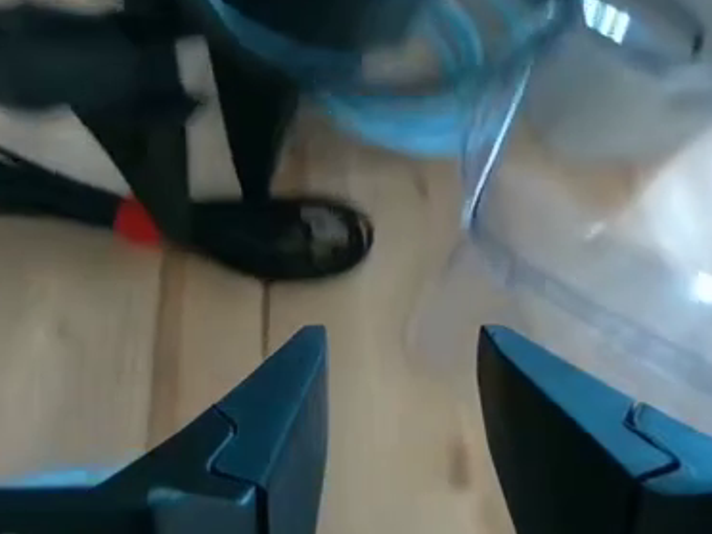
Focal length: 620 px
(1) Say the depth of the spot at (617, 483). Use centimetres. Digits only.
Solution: 6.7
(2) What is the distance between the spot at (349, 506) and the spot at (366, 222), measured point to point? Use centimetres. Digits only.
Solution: 12.8
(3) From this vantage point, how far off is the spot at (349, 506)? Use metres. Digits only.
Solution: 0.242
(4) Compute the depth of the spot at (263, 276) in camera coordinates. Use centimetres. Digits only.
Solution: 27.3
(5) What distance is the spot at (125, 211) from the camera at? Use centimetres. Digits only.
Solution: 26.6
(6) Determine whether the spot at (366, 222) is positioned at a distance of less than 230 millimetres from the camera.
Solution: Nope
